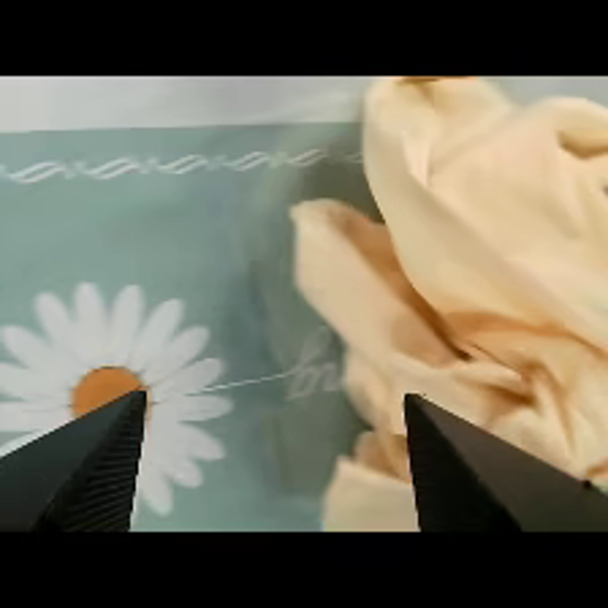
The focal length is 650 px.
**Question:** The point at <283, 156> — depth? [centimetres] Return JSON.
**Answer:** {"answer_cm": 34.6}

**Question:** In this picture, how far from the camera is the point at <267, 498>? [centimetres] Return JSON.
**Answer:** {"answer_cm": 34.9}

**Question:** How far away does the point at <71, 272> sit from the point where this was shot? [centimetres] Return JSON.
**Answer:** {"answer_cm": 30.5}

